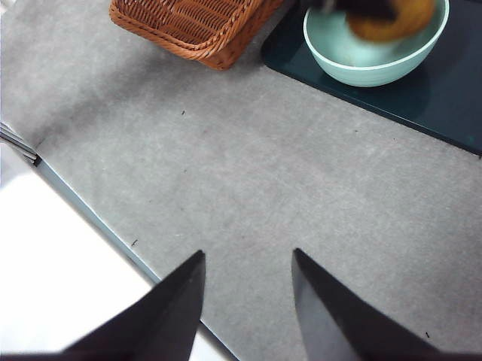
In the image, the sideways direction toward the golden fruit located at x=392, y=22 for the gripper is right.
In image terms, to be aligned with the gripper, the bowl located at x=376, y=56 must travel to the left.
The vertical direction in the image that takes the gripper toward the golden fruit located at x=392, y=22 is up.
